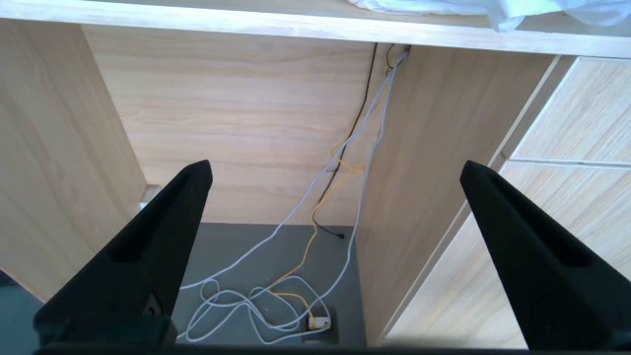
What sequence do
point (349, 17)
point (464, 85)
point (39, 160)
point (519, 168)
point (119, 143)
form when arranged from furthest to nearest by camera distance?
point (119, 143), point (39, 160), point (464, 85), point (519, 168), point (349, 17)

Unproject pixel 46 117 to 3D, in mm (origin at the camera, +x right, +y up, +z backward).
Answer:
(-543, 139, -669)

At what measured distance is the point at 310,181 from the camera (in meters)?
1.103

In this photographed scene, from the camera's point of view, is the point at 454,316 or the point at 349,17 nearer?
the point at 349,17

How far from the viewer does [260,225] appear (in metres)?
1.258

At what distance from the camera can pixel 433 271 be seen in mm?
591

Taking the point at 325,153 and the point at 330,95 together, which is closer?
the point at 330,95

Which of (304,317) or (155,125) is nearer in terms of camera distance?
(155,125)

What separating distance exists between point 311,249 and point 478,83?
86.3 cm

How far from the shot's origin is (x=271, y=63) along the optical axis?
816mm

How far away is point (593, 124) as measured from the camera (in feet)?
1.171

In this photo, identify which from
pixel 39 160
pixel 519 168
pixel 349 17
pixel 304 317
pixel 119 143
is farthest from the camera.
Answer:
pixel 304 317

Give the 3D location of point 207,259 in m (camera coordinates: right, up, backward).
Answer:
(-0.374, -0.259, -1.159)

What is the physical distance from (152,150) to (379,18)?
0.917 meters

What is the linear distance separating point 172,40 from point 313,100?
367mm

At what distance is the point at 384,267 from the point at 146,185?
0.805 m

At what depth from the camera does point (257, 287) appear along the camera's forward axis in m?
1.108

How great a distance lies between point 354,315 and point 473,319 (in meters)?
0.409

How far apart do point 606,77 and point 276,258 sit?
3.336ft

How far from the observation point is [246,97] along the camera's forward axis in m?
0.881

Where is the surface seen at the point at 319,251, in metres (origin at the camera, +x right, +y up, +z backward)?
(0.020, -0.238, -1.195)

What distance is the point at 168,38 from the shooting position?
77.2cm

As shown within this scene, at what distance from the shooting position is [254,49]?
79.3cm
